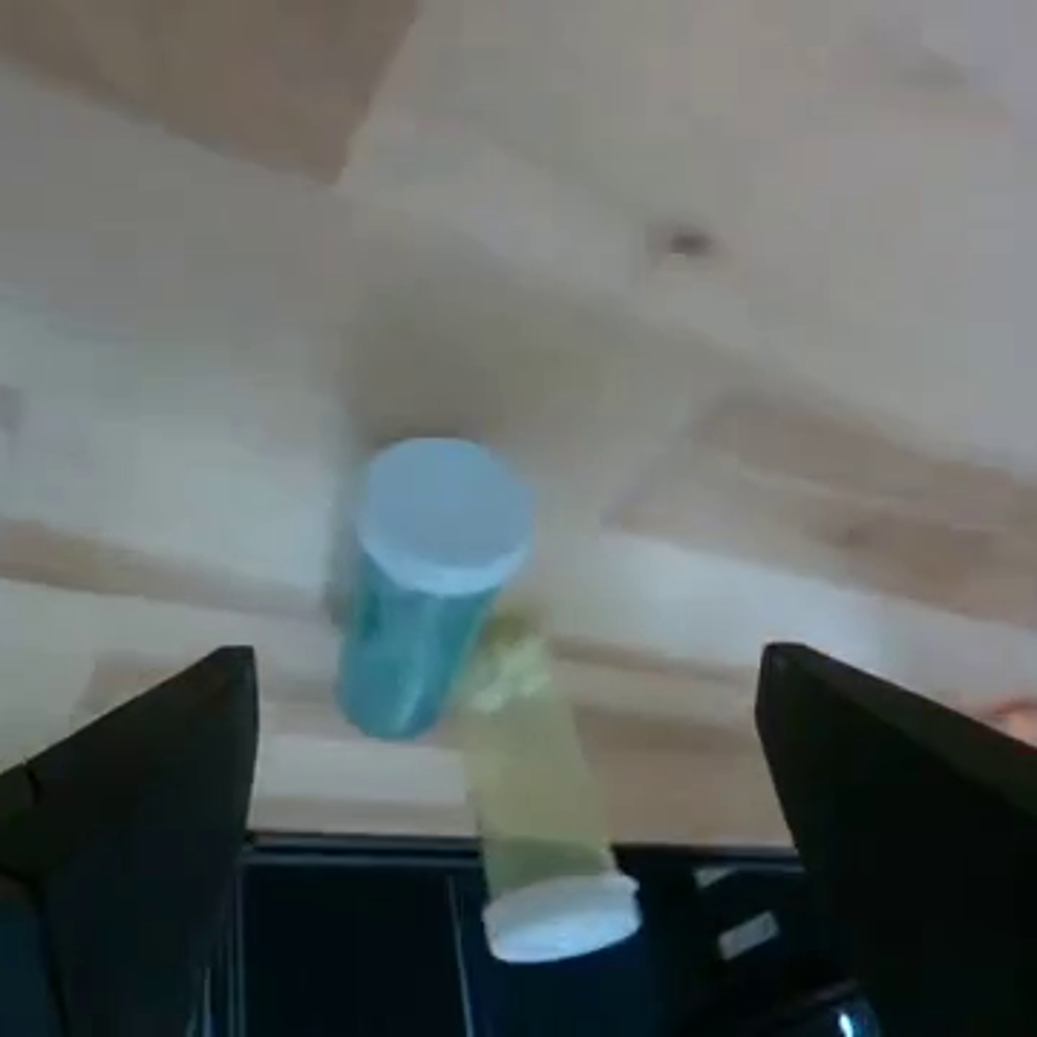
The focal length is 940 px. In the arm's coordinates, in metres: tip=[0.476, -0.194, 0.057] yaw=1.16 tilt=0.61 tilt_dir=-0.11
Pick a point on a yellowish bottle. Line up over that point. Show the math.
Yellowish bottle: at (566, 908)
Going straight down, the gripper lands at: (420, 384)
Error right in the picture ~ 0.011 m
Error up in the picture ~ -0.066 m
Picture right, in the arm's axes = (cos(yaw), sin(yaw)) = (cos(1.16), sin(1.16)) = (0.399, 0.917)
Picture up, in the arm's axes = (-sin(yaw), cos(yaw)) = (-0.917, 0.399)
Move = error right * picture right + error up * picture up = 0.011 * (0.399, 0.917) + (-0.066) * (-0.917, 0.399) = (0.065, -0.016) m
Target = tip + move = (0.476, -0.194) + (0.065, -0.016) = (0.541, -0.210) m
Distance to move = sqrt(0.065**2 + (-0.016)**2) = 0.067 m
Already lined up (within 0.02 m)? 0.067 >= 0.02, so no
